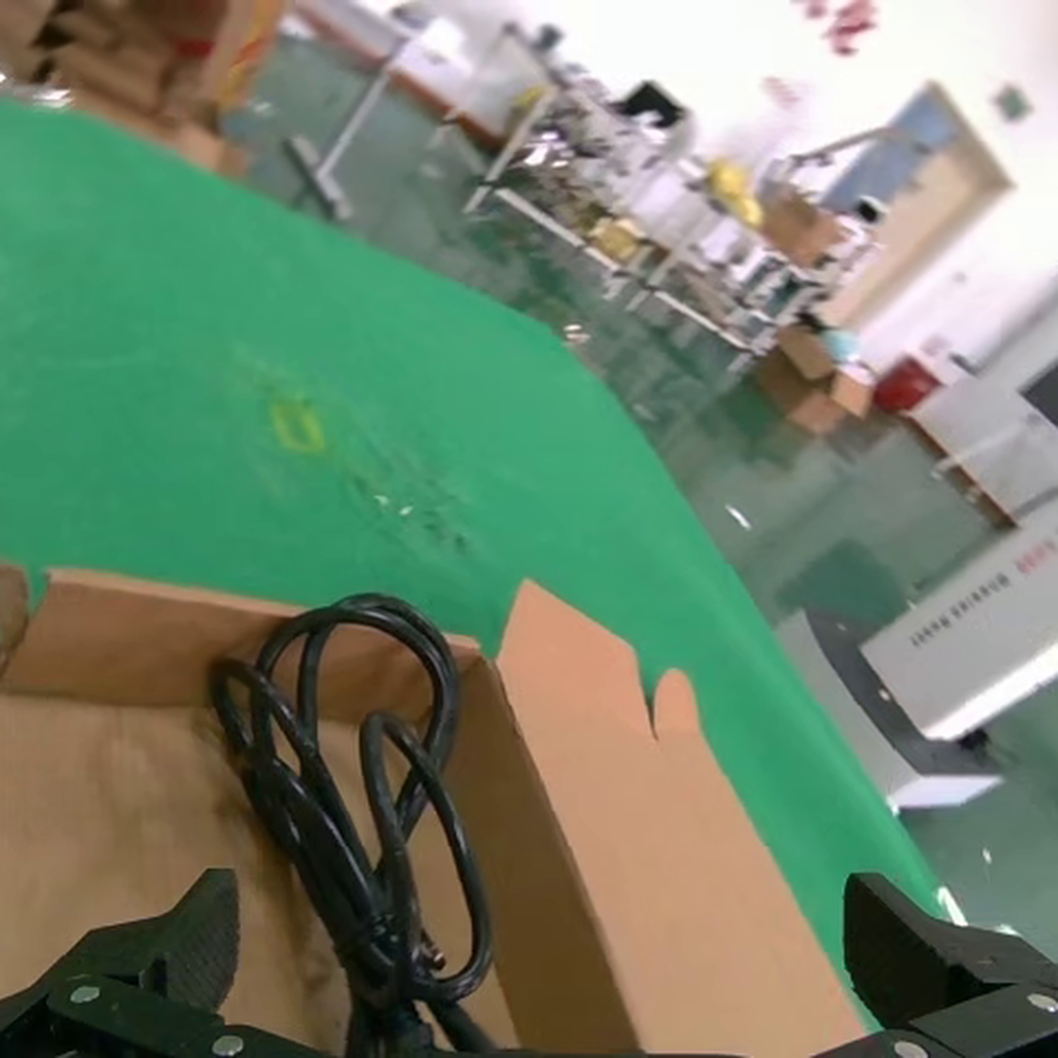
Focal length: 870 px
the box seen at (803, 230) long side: 0.4 m.
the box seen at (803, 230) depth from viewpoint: 4.8 m.
